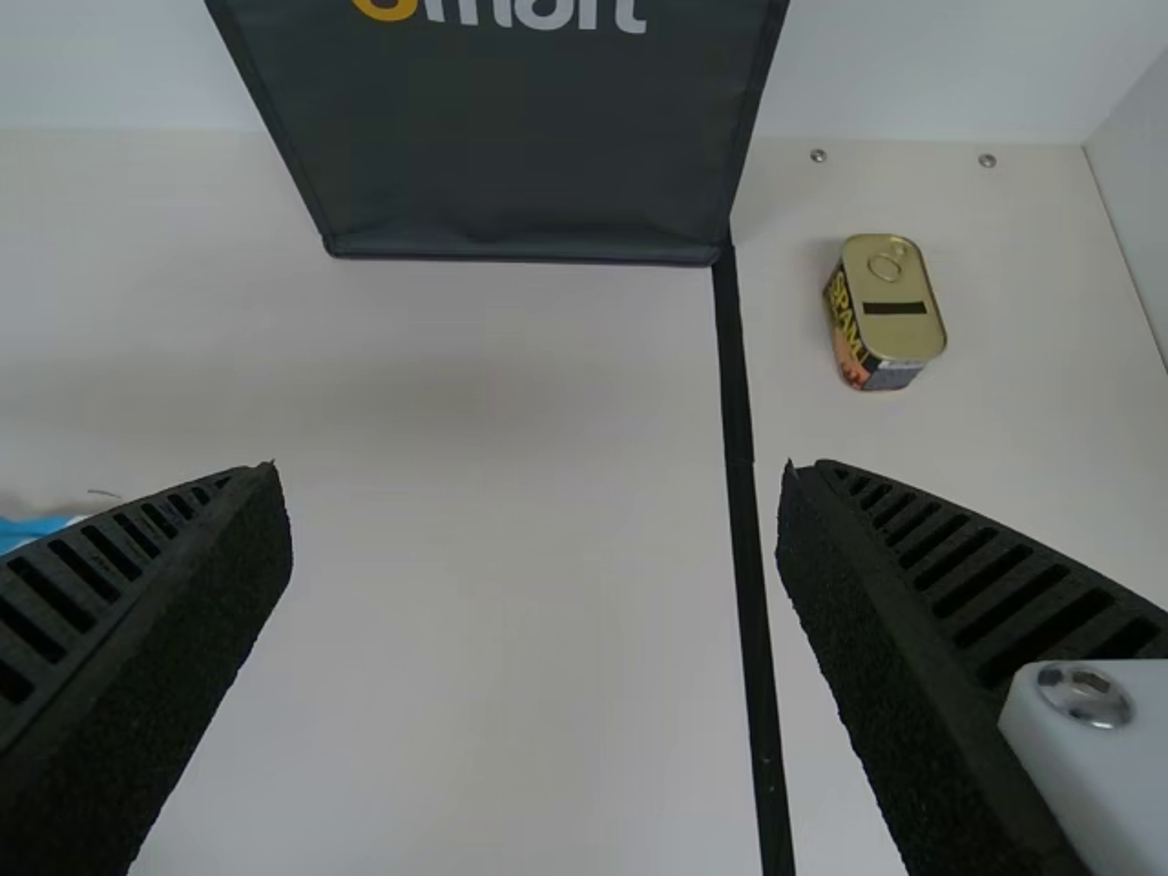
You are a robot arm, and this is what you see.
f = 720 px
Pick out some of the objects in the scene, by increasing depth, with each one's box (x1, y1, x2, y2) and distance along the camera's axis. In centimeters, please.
- dark gray fabric bin: [208, 0, 788, 265], 42.8 cm
- gold tin can: [823, 234, 947, 391], 46.2 cm

